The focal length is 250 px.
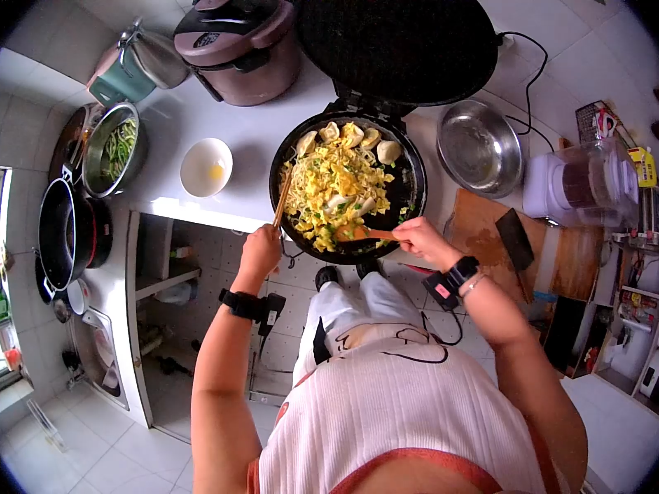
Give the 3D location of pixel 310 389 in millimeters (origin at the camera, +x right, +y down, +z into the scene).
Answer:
(-21, 157, 247)

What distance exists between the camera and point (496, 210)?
571 mm

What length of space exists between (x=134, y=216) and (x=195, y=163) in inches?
14.14

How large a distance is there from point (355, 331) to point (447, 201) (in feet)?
1.302

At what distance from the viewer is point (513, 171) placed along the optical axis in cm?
51.3

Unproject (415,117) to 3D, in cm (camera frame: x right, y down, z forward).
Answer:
(22.0, -33.6, 56.4)

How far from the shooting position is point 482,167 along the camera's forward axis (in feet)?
1.923

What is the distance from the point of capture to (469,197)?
0.576 m

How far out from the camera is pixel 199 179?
52.0 cm

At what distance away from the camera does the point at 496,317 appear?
0.311m

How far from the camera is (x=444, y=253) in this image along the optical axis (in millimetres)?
389

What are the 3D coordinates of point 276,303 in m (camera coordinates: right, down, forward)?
(-0.082, 0.089, 0.383)

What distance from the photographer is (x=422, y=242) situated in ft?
1.381

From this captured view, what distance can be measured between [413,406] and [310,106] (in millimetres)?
620

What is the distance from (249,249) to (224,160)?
10.04 inches

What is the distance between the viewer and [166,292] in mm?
1111
